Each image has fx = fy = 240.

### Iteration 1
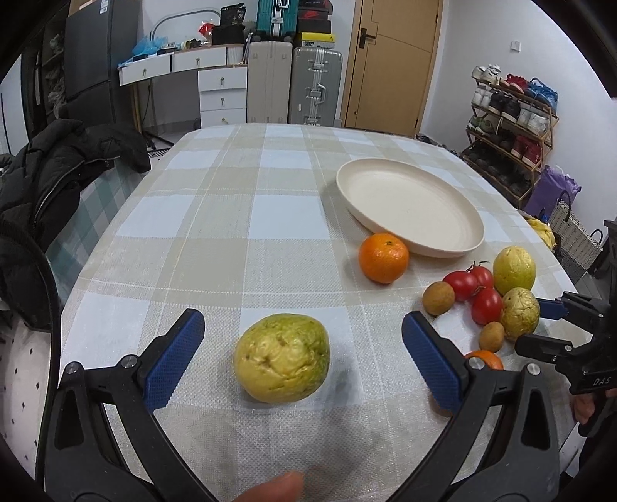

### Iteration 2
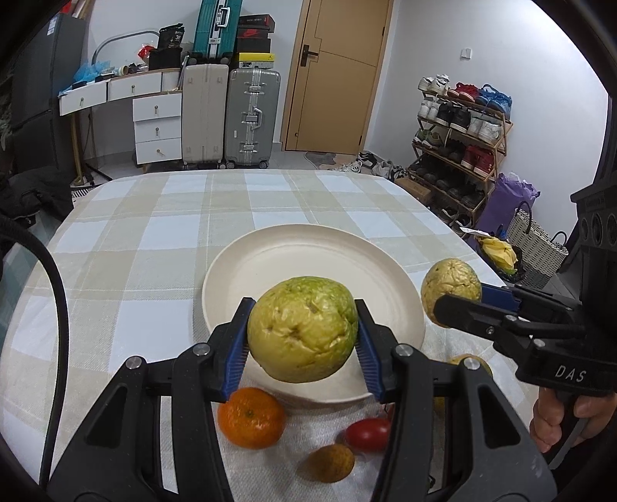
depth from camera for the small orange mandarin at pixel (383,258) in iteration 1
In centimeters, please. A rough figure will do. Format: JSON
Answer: {"estimate_cm": 17}
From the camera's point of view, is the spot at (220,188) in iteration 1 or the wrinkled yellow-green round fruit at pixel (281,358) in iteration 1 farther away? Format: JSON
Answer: {"estimate": "spot at (220,188) in iteration 1"}
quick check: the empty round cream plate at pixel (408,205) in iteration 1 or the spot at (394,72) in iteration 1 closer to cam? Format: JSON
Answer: {"estimate": "empty round cream plate at pixel (408,205) in iteration 1"}
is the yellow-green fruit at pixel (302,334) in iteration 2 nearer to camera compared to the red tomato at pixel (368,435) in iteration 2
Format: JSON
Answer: {"estimate": true}
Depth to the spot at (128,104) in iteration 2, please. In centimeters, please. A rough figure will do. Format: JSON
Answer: {"estimate_cm": 121}
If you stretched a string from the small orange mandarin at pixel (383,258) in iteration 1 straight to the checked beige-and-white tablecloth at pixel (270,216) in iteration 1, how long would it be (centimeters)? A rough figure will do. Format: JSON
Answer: {"estimate_cm": 12}
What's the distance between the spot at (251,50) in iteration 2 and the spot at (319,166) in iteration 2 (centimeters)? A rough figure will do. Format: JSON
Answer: {"estimate_cm": 109}
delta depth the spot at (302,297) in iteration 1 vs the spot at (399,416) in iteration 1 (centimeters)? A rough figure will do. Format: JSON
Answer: {"estimate_cm": 6}
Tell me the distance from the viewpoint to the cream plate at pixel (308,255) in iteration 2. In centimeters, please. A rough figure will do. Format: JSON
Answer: {"estimate_cm": 26}
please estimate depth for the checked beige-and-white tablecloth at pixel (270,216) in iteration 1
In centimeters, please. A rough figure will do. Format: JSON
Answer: {"estimate_cm": 24}
